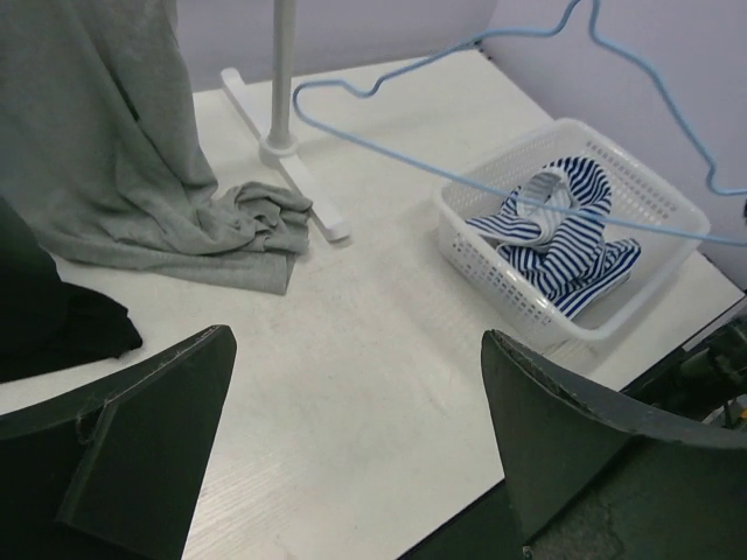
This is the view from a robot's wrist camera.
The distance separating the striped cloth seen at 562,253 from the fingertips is 44.5cm.
